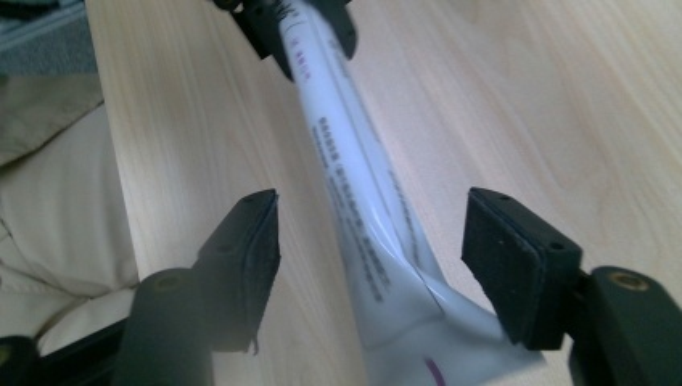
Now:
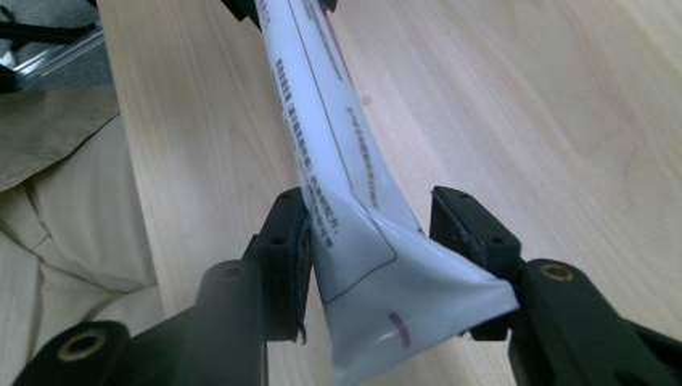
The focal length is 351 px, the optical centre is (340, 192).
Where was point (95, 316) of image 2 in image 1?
[58, 321]
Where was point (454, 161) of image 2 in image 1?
[448, 187]
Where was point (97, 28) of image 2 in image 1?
[61, 6]
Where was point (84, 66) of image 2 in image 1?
[43, 46]
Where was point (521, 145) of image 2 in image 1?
[510, 176]
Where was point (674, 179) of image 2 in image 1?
[641, 216]
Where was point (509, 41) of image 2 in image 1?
[502, 76]
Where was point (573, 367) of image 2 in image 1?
on the gripper
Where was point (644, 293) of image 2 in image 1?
hidden
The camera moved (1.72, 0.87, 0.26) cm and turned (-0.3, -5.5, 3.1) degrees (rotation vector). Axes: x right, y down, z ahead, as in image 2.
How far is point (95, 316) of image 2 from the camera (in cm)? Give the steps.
Match in image 1: (58, 321)
Lens distortion: small
Without the rotation = (58, 321) rotated by (0.3, 5.5, -3.1) degrees = (117, 324)
Disparity in x = 117 - 95 = 22 px
Pixels from centre = 117 - 340 = -223 px
Depth = (focal length · move right - pixels from centre · move ahead) / disparity = (351 · 1.72 - (-223) · 0.26) / 22 = (603.72 - (-57.98)) / 22 = 661.7 / 22 = 30.1 cm
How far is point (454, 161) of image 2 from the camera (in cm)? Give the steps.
Match in image 1: (448, 187)
Lens distortion: small
Without the rotation = (448, 187) rotated by (0.3, 5.5, -3.1) degrees = (486, 178)
Disparity in x = 486 - 454 = 32 px
Pixels from centre = 486 - 340 = 146 px
Depth = (focal length · move right - pixels from centre · move ahead) / disparity = (351 · 1.72 - 146 · 0.26) / 32 = (603.72 - 37.96) / 32 = 565.76 / 32 = 17.7 cm
